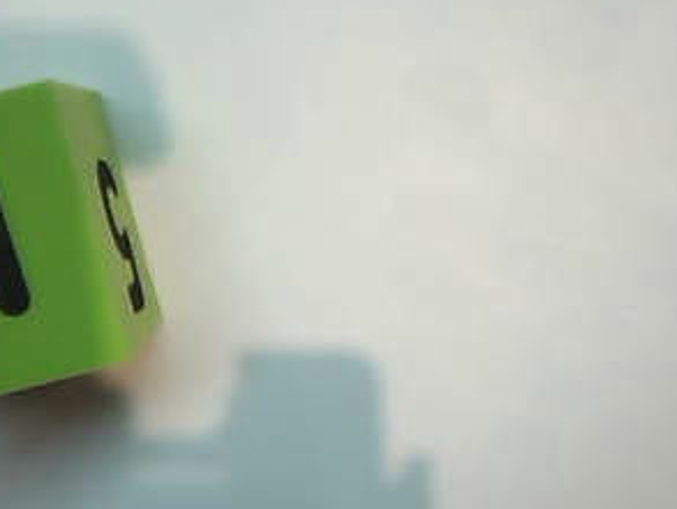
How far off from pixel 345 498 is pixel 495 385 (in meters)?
0.04

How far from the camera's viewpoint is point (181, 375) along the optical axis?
9.37 inches

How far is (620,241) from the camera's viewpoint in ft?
0.79

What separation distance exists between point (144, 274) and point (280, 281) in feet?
0.10

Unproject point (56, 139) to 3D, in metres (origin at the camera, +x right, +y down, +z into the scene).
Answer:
(-0.049, -0.020, 0.183)

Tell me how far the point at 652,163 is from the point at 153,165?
0.11 meters

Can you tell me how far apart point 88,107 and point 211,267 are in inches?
1.78

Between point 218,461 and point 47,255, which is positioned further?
point 218,461

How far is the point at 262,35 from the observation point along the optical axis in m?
0.23

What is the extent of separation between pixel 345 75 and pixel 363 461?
8.8cm

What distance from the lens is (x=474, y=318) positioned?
24.0 centimetres

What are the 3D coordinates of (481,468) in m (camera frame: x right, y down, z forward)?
(0.034, 0.050, 0.243)

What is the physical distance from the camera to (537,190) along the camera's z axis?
23.8 centimetres

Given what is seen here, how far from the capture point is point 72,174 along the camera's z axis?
0.18m

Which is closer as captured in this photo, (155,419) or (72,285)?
(72,285)

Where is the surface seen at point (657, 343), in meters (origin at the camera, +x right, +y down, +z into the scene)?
(0.073, 0.021, 0.242)

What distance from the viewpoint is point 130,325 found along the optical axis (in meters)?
0.20

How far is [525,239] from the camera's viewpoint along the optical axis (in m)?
0.24

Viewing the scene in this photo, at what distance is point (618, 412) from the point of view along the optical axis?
0.798ft

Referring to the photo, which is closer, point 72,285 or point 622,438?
point 72,285

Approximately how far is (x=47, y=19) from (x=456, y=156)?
0.307 ft
